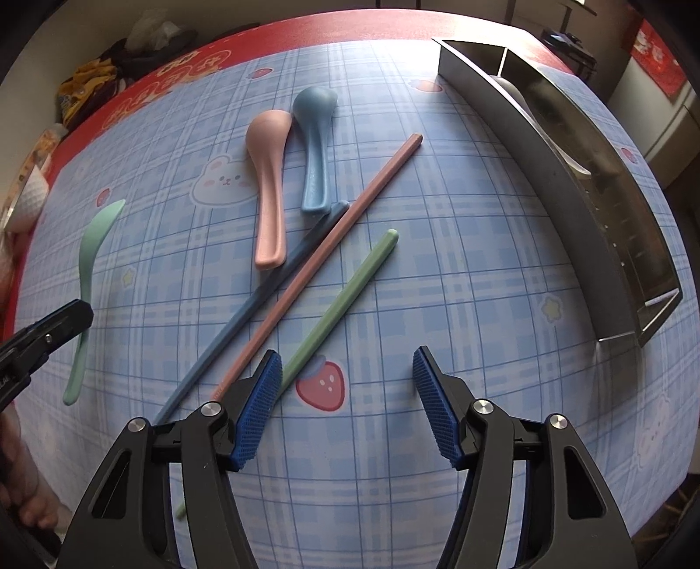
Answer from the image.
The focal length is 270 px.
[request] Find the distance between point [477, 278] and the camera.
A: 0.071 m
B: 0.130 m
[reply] B
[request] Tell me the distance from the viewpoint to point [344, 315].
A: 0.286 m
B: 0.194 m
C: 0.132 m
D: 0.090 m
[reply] C
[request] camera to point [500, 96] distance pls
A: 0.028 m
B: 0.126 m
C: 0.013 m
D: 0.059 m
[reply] B
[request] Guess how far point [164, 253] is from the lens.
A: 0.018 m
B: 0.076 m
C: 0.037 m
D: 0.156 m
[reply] D
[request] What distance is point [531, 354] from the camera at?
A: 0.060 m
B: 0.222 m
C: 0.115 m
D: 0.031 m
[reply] C
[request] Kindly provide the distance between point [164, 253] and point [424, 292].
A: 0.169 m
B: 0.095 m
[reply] A
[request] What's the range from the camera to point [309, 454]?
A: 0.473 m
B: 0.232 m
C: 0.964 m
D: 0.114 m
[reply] D
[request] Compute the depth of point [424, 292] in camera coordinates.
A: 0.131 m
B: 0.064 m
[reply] A
